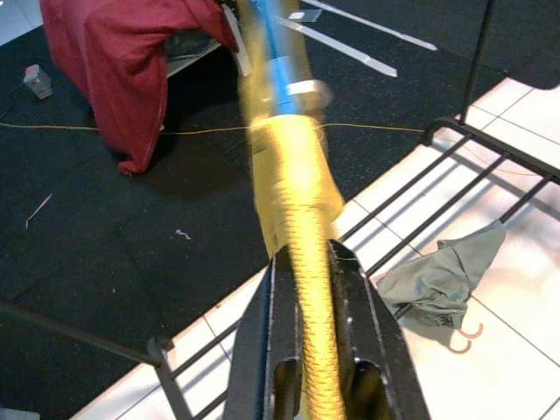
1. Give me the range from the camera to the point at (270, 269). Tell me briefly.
The estimated depth of the point at (270, 269) from the camera is 0.088 m.
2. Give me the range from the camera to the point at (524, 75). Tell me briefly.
The estimated depth of the point at (524, 75) from the camera is 1.235 m.
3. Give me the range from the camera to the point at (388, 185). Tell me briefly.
The estimated depth of the point at (388, 185) from the camera is 1.090 m.
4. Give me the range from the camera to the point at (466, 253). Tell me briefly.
The estimated depth of the point at (466, 253) from the camera is 0.791 m.
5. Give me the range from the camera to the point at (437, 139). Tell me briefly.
The estimated depth of the point at (437, 139) from the camera is 1.156 m.
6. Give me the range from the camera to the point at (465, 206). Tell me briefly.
The estimated depth of the point at (465, 206) from the camera is 1.005 m.
